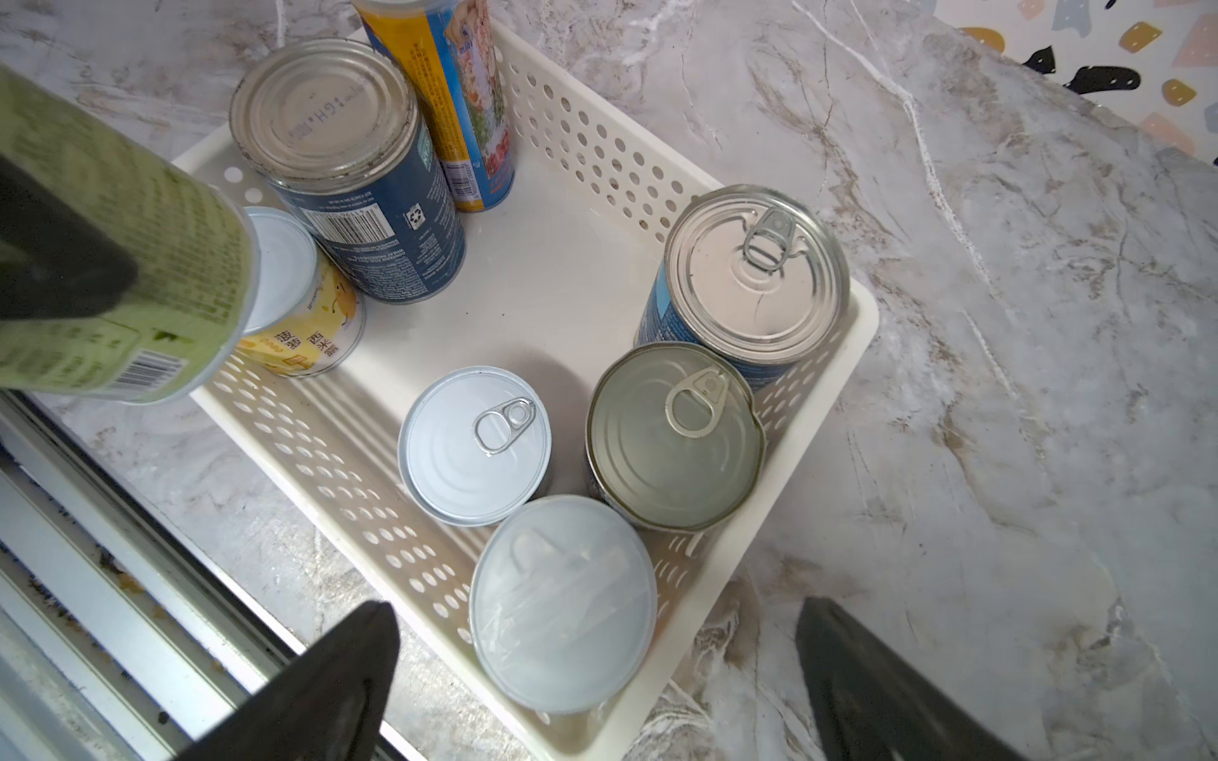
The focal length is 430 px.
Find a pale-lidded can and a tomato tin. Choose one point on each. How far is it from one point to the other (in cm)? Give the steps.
Pale-lidded can: pixel (562, 602), depth ~ 16.9 cm
Tomato tin: pixel (675, 434), depth ~ 17.5 cm
Difference in the image plane ~ 7.6 cm
Depth difference = 17.5 - 16.9 = 0.6 cm
Total distance = sqrt(difference in the image plane**2 + depth difference**2) = sqrt(7.6**2 + 0.6**2) = 7.6 cm
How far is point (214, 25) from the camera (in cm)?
35.8
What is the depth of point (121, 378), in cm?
11.9
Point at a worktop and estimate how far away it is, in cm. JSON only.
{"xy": [988, 329], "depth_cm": 32.3}
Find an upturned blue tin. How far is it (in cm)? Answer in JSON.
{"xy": [322, 111], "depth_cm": 20.5}
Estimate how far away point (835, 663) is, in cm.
8.4
